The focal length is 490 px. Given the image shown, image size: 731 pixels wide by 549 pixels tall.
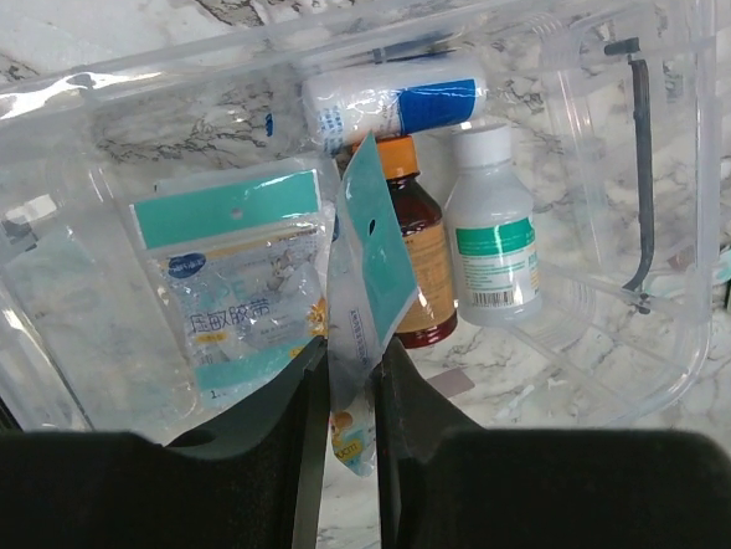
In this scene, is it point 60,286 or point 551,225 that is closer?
point 60,286

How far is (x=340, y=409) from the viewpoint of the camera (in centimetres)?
13.2

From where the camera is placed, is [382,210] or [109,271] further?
[109,271]

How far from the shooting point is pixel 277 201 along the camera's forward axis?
0.218m

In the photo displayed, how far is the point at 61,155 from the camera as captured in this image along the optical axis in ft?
0.688

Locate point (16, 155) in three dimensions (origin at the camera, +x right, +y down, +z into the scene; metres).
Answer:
(-0.145, -0.049, 0.205)

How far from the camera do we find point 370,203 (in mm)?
141

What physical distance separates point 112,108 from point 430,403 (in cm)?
19.5

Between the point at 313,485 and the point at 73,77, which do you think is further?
the point at 73,77

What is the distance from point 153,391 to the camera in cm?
24.9

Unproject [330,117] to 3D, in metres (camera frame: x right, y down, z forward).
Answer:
(-0.015, -0.067, 0.210)

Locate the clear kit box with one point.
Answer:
(677, 354)

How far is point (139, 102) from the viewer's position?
0.213 m

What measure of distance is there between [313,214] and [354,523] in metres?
0.210

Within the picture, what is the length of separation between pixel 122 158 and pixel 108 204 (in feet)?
0.071

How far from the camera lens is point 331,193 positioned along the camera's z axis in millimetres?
231

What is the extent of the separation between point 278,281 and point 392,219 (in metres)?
0.103

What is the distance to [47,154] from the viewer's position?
208 millimetres
